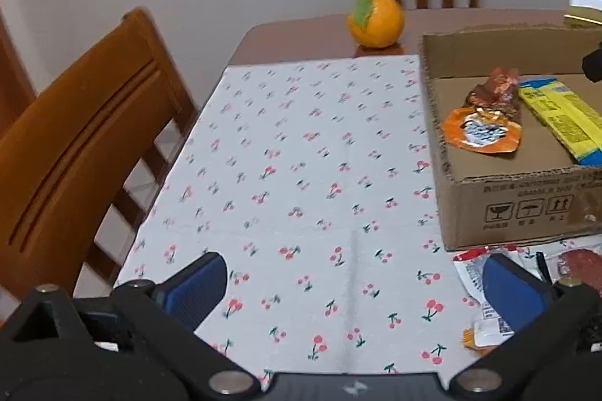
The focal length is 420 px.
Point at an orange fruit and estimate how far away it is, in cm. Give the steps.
Position in the image: (377, 18)
Opposite edges: (354, 7), (400, 36)
Span in the image = √((400 − 354)² + (36 − 7)²) = 54 px
Actual span ≈ 7.5 cm
Distance = focal length × actual span ÷ span in the image = 420 × 7.5 ÷ 54 = 58.3 cm
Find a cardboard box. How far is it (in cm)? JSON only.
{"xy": [534, 195], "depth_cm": 27.5}
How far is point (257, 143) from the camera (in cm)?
44.9
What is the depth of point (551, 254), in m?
0.297
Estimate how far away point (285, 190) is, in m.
0.390
